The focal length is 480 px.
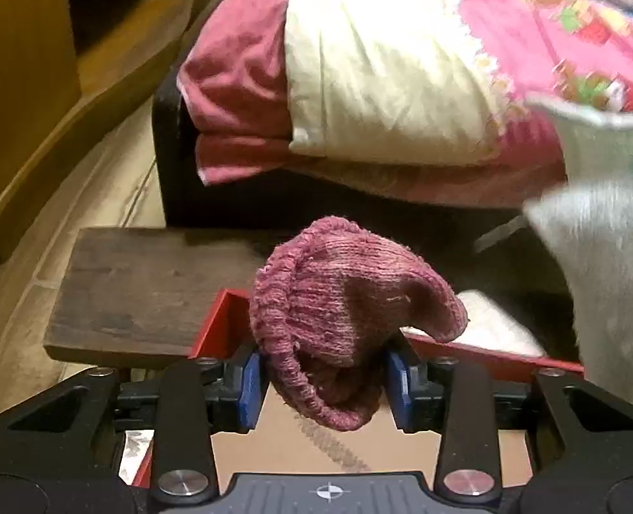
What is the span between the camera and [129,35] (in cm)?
105.5

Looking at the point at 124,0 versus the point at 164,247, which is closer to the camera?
the point at 164,247

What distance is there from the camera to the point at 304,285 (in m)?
0.119

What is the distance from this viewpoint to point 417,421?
0.102 metres

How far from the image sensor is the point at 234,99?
1.373ft

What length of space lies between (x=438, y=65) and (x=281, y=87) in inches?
5.48

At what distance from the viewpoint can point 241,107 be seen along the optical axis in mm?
421

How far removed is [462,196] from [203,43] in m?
0.290

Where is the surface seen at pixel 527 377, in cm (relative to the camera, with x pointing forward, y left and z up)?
(32.8, -15.5, -9.1)

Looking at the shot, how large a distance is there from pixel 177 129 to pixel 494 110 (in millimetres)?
280

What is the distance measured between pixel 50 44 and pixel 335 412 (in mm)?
827

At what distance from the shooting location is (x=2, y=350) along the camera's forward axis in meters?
0.618

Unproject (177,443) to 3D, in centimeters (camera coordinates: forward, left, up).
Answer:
(7.3, 2.3, -3.1)

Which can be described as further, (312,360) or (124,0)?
(124,0)

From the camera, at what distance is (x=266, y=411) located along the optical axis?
14.01 inches

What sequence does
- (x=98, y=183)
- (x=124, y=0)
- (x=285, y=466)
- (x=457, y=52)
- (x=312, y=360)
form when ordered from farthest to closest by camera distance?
(x=124, y=0)
(x=98, y=183)
(x=457, y=52)
(x=285, y=466)
(x=312, y=360)

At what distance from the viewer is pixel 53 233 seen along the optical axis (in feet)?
2.564

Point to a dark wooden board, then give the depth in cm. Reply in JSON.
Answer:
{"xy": [135, 290], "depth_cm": 43.0}
